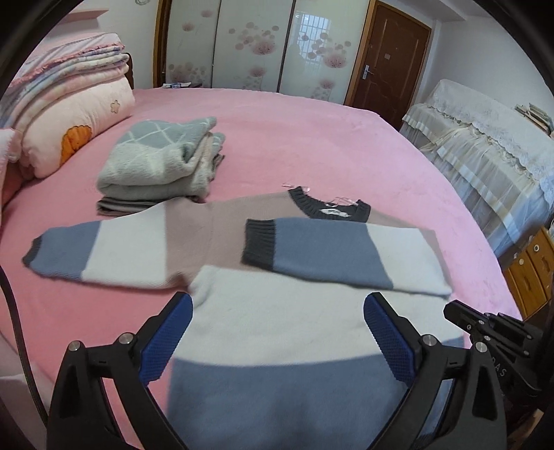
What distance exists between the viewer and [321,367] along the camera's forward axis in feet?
0.67

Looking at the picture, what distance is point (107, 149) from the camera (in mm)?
498

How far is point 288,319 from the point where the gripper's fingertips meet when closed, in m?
0.13

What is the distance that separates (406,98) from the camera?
211.9 centimetres

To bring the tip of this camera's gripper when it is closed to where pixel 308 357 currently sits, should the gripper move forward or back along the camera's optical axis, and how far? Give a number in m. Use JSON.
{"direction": "forward", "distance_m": 0.081}

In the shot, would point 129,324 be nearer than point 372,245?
Yes

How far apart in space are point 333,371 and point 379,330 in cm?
16.1

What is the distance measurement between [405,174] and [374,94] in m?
2.48

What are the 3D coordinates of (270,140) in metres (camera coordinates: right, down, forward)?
(-0.016, -0.294, 0.616)

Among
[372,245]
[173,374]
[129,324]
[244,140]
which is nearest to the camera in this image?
[173,374]

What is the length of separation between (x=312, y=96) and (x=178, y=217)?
83.24 inches

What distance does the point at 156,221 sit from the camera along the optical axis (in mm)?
306

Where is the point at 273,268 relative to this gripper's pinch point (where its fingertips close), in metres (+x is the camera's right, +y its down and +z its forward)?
(-0.003, 0.010, 0.156)

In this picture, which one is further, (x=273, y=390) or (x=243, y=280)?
(x=243, y=280)

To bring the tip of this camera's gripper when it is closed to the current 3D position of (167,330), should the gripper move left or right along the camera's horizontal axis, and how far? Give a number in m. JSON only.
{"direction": "left", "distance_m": 0.047}

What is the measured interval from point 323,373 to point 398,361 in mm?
171

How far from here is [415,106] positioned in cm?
140.2

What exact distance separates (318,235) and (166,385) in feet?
0.96

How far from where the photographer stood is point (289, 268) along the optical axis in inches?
11.22

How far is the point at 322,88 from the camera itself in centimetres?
174.6

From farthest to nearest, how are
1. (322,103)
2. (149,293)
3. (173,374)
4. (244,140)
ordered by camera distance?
(322,103) > (244,140) > (149,293) > (173,374)

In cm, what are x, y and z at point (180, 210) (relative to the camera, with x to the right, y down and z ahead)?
(-15.3, -3.9, 31.8)

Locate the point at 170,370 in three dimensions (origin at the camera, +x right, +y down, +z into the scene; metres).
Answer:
(-0.117, 0.150, 0.180)

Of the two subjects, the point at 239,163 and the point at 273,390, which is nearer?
the point at 273,390

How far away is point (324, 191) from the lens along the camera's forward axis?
0.45m

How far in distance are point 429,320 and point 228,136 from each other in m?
0.69

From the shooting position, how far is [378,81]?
6.646 feet
